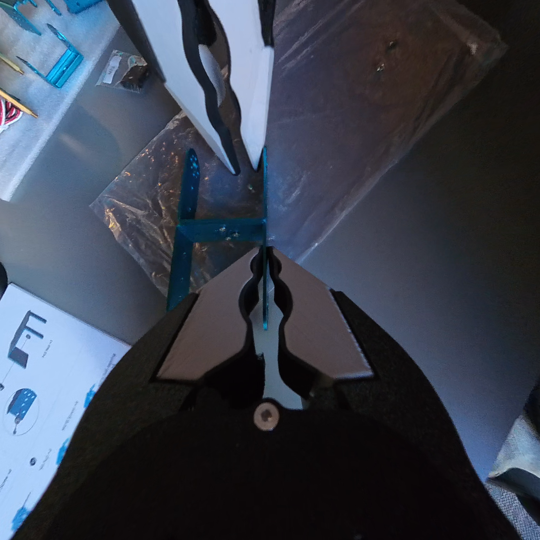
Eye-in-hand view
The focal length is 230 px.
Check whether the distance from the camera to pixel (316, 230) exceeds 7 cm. Yep.
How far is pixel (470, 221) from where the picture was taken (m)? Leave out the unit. 0.145
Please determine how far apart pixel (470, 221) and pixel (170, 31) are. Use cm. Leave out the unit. 20.5
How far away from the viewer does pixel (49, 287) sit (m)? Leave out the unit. 0.197
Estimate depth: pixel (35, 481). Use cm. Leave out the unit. 16.3
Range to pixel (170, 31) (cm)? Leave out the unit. 11.9
